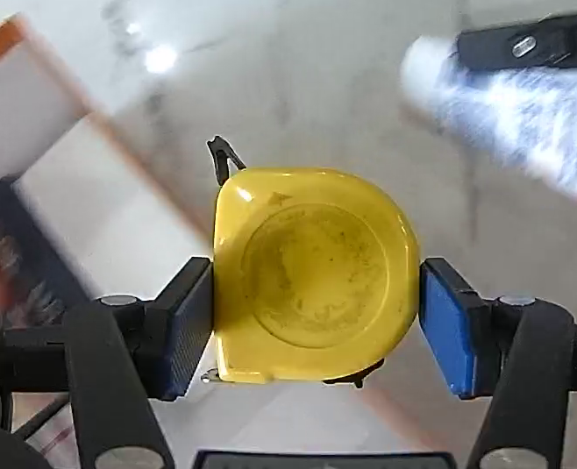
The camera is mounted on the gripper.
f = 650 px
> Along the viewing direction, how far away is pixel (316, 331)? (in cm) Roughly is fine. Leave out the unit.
14
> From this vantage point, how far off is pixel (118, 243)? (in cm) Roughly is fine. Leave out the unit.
30
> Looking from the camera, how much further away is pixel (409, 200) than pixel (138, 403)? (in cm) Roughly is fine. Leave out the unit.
22
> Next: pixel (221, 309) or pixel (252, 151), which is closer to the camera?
pixel (221, 309)
